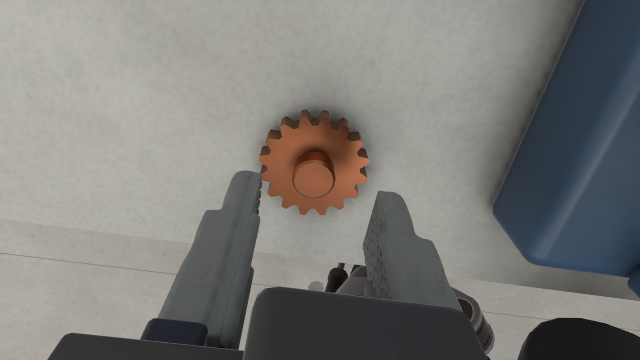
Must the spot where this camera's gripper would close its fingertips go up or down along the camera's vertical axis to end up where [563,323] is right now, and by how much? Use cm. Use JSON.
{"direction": "down", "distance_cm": 7.5}

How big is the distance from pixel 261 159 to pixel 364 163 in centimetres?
5.2

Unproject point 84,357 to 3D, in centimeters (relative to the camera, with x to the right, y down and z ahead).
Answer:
(-3.8, 2.9, 6.3)

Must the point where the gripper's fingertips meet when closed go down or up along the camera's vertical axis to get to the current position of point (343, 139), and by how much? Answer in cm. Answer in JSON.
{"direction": "up", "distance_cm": 3.2}

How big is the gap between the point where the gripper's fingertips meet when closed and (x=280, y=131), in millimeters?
60

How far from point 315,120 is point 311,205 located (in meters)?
0.046

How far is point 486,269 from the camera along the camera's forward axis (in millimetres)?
247

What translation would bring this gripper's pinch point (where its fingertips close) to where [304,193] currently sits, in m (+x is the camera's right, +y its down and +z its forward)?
(-0.006, -0.006, 0.034)

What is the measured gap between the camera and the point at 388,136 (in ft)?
0.669

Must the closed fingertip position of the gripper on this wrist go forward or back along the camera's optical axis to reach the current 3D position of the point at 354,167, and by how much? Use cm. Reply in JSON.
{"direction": "forward", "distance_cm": 4.1}

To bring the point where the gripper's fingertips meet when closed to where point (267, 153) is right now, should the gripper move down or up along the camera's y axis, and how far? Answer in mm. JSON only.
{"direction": "up", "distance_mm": 26}

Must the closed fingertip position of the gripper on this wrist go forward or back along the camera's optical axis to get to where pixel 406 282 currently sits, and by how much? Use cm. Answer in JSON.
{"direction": "back", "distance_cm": 4.9}

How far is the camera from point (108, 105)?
19.4 centimetres

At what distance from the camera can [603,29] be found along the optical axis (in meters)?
0.155

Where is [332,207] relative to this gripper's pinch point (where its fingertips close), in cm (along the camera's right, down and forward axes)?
(0.9, 0.3, 6.6)

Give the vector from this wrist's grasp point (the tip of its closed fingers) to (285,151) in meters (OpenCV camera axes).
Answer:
(-0.015, -0.027, 0.036)

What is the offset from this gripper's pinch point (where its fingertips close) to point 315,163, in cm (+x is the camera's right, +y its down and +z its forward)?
(0.0, -2.0, 2.6)

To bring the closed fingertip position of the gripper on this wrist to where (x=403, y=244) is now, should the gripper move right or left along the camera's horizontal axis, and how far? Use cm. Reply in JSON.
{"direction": "right", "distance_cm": 2.8}

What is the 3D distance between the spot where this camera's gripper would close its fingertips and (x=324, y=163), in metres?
0.034

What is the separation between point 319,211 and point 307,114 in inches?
2.09
